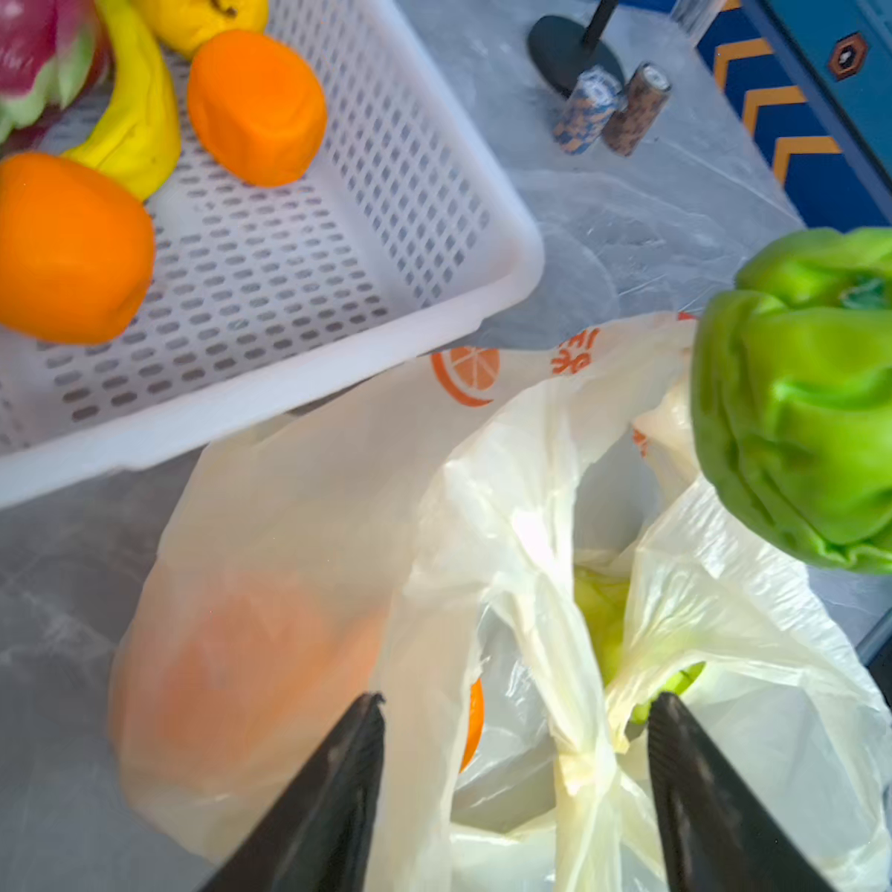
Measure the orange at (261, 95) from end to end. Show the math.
Physical size ≈ 7.6 cm
Endpoints: (217, 161), (292, 50)
Size in pixels = √((292 − 217)² + (161 − 50)²) = 134 px
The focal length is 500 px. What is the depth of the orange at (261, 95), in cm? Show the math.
Distance = focal length × physical size / size in pixels = 500 × 7.6 / 134 = 28.4 cm
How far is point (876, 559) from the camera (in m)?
0.101
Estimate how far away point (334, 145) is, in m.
0.328
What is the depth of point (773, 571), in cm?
22.4
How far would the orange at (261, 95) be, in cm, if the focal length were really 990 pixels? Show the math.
Distance = focal length × physical size / size in pixels = 990 × 7.6 / 134 = 56.1 cm
